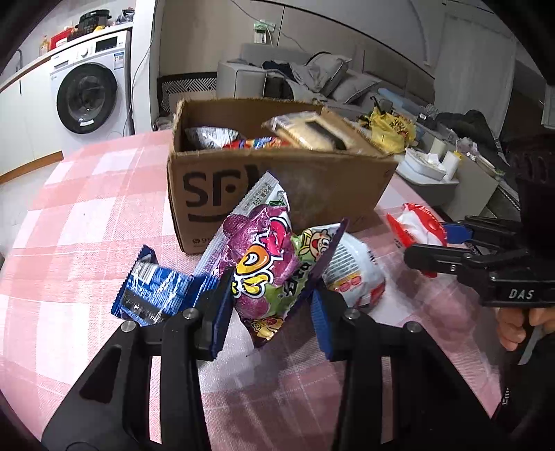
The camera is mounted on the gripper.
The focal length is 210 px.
camera range to the cardboard box located at column 312, row 187 = 6.2in.
pixel column 387, row 333 observed depth = 2.6in.
pixel column 430, row 200 or pixel column 274, row 378 farther away = Pixel column 430, row 200.
pixel column 118, row 187 depth from viewpoint = 8.9in.
true distance the cardboard box located at column 312, row 187 to pixel column 404, row 281 = 5.6in.
depth of pixel column 198, row 216 = 5.8in.
far object pixel column 404, row 281 vs pixel column 327, row 305 = Pixel column 404, row 281.
